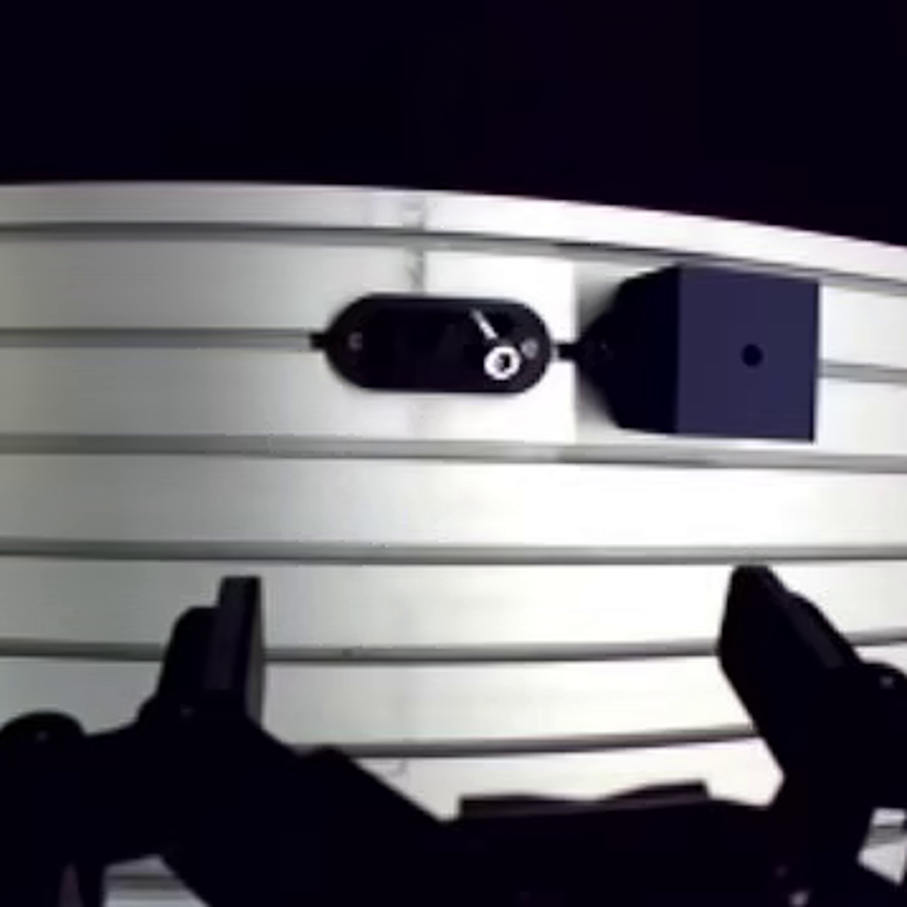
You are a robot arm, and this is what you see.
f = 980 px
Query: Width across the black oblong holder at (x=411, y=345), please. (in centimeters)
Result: 4.4
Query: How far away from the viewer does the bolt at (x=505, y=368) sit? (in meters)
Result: 0.449
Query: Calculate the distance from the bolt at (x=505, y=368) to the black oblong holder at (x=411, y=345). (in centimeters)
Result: 4.6
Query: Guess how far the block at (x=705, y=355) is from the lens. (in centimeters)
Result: 39.7
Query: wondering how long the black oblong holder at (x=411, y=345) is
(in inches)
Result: 4.6
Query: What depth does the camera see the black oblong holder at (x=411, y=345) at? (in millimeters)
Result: 446
